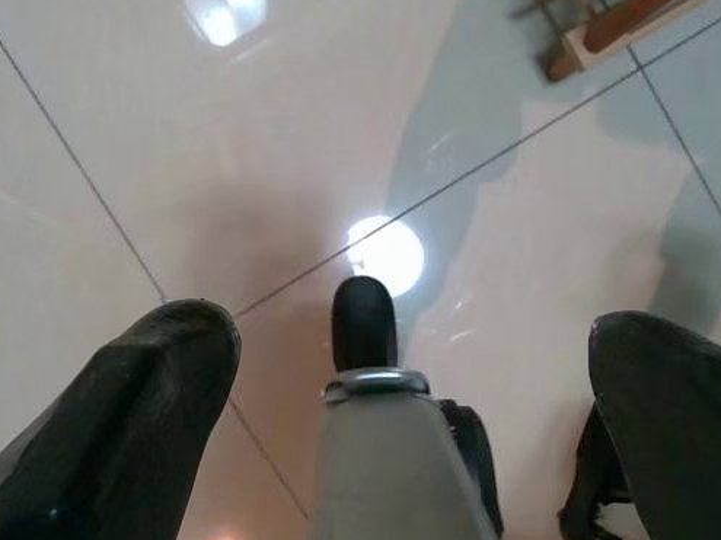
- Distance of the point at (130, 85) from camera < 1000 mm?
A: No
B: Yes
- B: Yes
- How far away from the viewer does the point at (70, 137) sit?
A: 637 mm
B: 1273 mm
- A: 637 mm
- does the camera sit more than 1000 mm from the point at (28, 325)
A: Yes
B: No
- B: No
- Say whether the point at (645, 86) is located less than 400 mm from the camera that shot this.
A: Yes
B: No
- B: No
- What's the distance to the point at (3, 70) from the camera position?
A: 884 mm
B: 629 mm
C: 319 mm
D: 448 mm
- B: 629 mm
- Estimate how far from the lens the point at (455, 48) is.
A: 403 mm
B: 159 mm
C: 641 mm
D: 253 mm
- C: 641 mm
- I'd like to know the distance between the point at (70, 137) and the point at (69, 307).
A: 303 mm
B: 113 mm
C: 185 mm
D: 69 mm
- C: 185 mm
